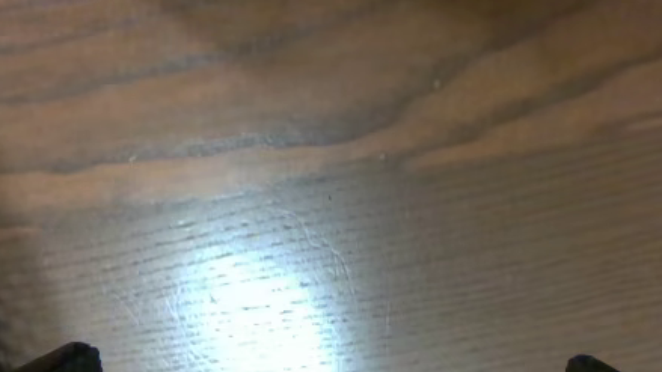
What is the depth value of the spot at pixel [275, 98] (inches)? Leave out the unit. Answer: 6.7
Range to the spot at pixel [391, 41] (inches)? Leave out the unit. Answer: 6.5
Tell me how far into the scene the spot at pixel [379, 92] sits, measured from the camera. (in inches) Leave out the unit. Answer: 6.7
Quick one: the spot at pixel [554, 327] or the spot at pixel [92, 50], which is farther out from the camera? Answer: spot at pixel [554, 327]
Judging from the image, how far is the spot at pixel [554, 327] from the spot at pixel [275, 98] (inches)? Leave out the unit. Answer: 5.5
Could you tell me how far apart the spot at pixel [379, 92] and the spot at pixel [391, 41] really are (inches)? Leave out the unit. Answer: 0.7
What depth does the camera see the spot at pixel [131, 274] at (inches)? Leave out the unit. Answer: 7.4
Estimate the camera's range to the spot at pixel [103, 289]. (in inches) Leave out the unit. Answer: 7.5
